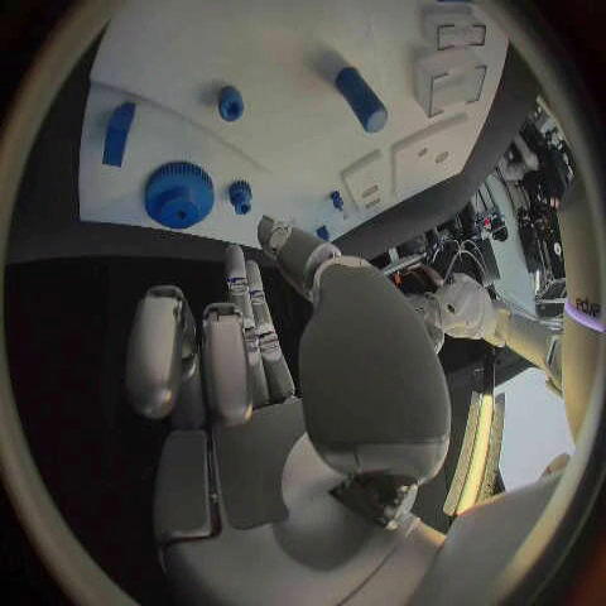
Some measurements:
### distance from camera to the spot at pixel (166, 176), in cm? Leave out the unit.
8.6

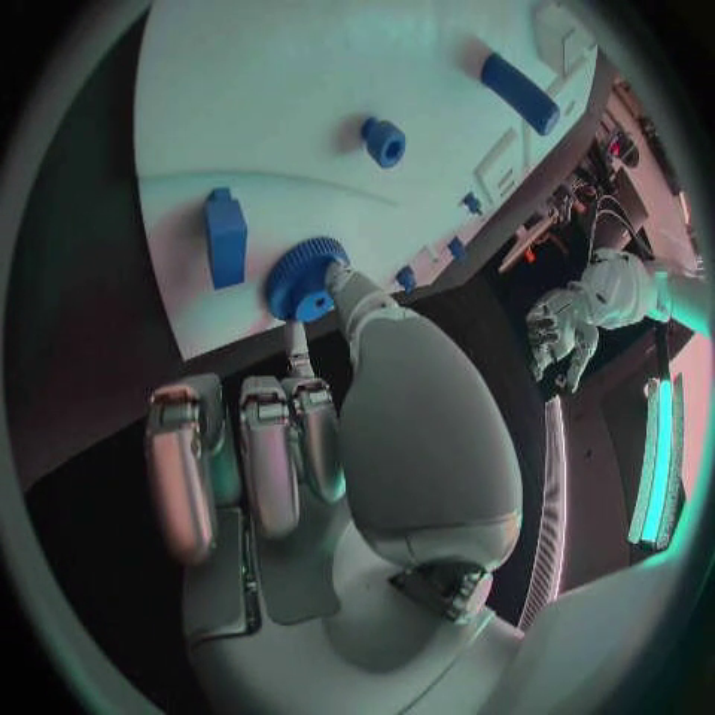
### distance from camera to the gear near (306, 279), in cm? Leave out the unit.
11.7

